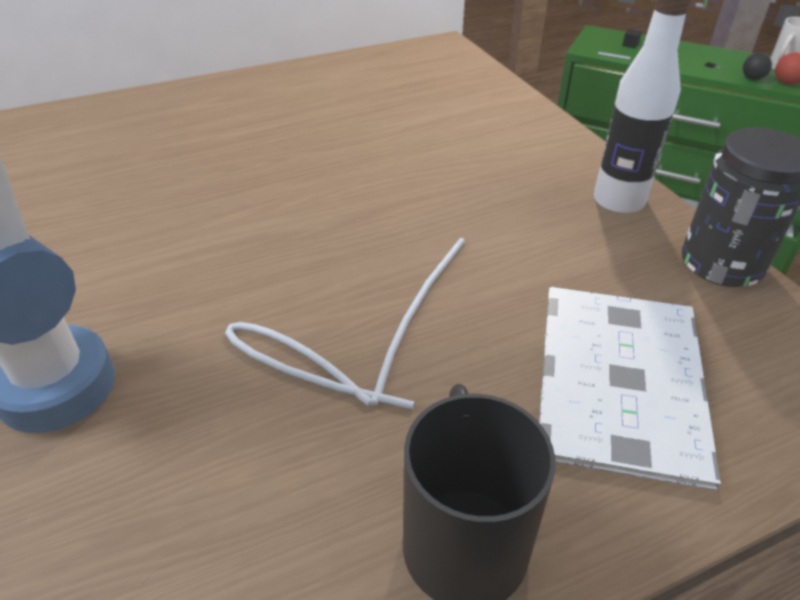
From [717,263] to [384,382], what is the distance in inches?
13.76

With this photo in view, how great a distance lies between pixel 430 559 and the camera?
16.08 inches

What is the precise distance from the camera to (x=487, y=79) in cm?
101.8

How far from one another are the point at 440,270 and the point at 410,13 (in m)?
0.615

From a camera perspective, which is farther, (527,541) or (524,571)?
(524,571)

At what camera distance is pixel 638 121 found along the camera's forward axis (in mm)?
690

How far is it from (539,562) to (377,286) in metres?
0.308

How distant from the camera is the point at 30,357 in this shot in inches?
19.89

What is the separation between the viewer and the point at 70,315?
63.6 cm

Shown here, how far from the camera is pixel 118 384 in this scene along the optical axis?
574mm

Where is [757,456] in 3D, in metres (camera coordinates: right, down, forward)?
(0.279, 0.122, 0.523)

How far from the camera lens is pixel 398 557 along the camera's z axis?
0.462 meters

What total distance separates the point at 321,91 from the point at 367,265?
0.408 m

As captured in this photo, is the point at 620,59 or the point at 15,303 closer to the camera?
the point at 15,303

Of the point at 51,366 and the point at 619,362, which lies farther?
the point at 619,362

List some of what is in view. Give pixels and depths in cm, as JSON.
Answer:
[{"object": "bottle", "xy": [642, 114], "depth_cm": 68.4}]

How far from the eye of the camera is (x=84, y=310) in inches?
25.25

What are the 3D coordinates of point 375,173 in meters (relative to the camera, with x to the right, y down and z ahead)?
(-0.030, -0.155, 0.822)
